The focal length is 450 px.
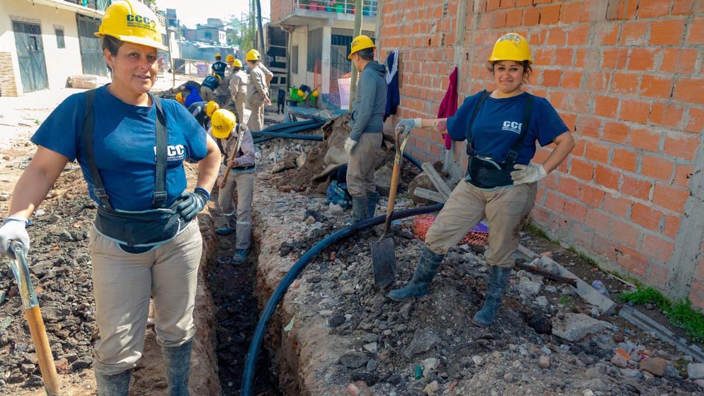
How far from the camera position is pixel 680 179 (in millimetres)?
3260

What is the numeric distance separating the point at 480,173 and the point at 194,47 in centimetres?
6336

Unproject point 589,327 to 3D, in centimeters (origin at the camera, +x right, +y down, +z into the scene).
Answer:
(164, 89, 310)

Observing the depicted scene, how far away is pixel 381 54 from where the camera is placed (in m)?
8.29

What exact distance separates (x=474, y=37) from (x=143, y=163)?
15.6 ft

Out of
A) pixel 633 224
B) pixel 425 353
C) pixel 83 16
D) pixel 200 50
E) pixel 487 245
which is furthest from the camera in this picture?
pixel 200 50

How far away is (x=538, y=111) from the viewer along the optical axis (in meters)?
2.74

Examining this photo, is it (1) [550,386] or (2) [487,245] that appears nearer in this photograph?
(1) [550,386]

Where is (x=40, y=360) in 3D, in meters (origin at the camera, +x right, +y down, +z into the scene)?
(-1.36, 0.71, 1.96)

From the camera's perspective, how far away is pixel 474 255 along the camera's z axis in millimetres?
4250

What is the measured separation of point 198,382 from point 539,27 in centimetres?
450

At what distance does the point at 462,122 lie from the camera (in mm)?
3006

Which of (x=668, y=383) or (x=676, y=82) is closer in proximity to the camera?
(x=668, y=383)

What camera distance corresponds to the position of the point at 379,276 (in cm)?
356

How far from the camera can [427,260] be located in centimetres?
315

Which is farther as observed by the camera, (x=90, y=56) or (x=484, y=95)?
(x=90, y=56)

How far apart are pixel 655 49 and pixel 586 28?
29.4 inches

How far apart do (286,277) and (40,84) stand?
19.0 meters

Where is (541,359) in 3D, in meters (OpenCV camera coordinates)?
(1.13, 0.97, 2.69)

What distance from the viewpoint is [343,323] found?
343 cm

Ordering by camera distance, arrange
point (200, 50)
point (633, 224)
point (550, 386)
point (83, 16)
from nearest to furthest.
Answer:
1. point (550, 386)
2. point (633, 224)
3. point (83, 16)
4. point (200, 50)

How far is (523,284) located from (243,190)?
11.1 ft

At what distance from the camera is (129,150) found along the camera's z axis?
2076mm
